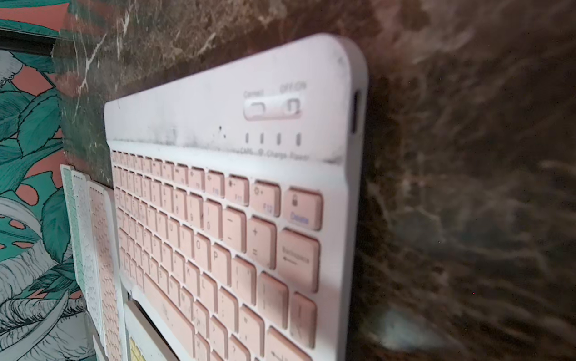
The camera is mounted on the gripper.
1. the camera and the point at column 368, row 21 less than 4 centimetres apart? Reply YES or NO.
NO
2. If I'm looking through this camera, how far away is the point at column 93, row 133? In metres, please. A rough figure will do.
0.35 metres
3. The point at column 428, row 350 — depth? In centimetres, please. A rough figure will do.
8 centimetres
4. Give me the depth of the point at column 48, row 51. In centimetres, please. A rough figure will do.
61 centimetres
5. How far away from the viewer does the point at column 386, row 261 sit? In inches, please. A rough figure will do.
3 inches
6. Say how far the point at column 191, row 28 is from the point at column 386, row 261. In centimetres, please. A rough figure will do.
14 centimetres
